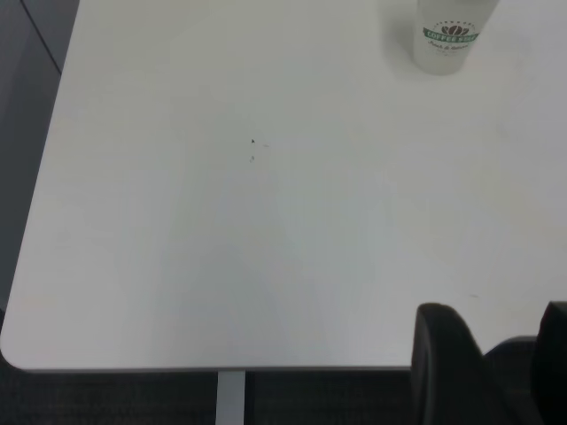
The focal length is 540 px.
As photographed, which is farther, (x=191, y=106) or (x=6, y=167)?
(x=6, y=167)

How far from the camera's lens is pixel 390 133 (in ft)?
1.85

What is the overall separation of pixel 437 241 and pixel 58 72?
78.1 centimetres

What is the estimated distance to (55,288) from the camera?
495 mm

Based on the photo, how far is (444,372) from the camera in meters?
0.09

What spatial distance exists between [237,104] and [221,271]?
191 mm

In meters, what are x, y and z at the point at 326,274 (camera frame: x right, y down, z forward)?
(0.034, 0.051, 0.496)

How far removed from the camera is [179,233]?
20.33 inches

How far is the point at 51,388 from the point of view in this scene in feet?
4.12

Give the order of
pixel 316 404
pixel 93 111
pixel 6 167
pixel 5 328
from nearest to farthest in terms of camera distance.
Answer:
pixel 5 328
pixel 93 111
pixel 6 167
pixel 316 404

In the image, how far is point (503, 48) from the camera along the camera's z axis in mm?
611

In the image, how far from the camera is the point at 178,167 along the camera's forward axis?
21.59 inches

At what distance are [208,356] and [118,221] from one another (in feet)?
0.52

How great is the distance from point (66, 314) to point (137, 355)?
0.08m

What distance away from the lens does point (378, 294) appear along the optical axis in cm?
48.8

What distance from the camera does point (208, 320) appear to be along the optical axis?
0.48m

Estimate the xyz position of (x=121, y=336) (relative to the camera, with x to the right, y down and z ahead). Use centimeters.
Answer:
(-14.6, 10.2, 47.5)

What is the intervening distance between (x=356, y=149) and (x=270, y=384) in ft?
2.69

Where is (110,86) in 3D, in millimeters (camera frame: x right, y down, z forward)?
(-195, -144, 594)

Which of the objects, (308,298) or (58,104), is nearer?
(308,298)

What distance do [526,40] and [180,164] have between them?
40.9 cm

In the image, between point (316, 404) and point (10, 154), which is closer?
point (10, 154)

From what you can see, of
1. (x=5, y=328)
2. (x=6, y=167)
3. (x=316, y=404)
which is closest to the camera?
(x=5, y=328)
